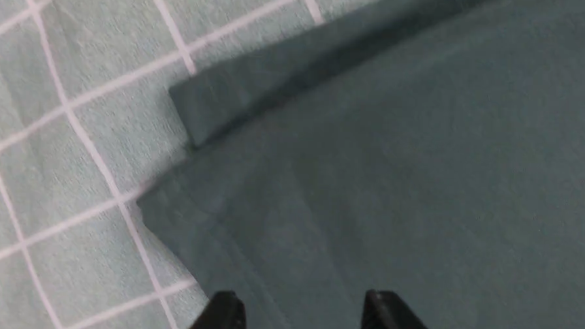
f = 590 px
Q: Is the point at (162, 266) at a shallower depth than the point at (540, 154)? Reply YES or NO.
A: NO
Q: For this image, determine the depth of the point at (166, 113).
A: 205 millimetres
Q: the depth at the point at (329, 59)?
A: 188 millimetres
Q: Find the depth of the point at (511, 282).
A: 184 millimetres
Q: How much distance separates the camera from the point at (132, 28)?
A: 204 millimetres
Q: Estimate the camera's range to the point at (346, 267).
A: 193 millimetres
Q: Report the point-to-point distance between the point at (540, 154) and the point at (511, 282).
A: 41 millimetres
Q: how far between the point at (132, 28) and the point at (162, 266)
A: 85 millimetres
